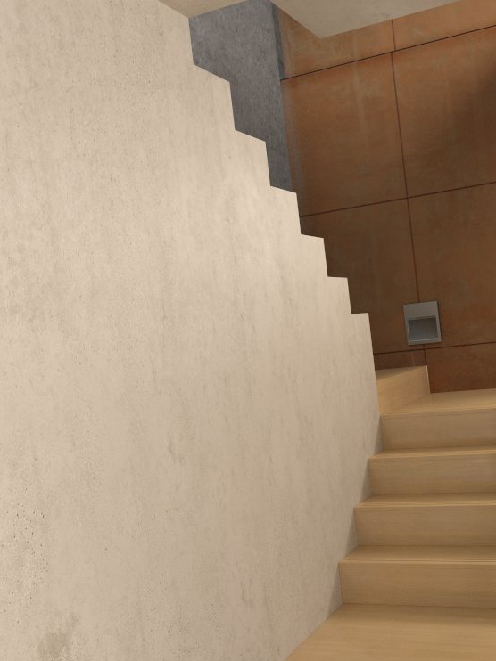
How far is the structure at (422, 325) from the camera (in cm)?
507.3
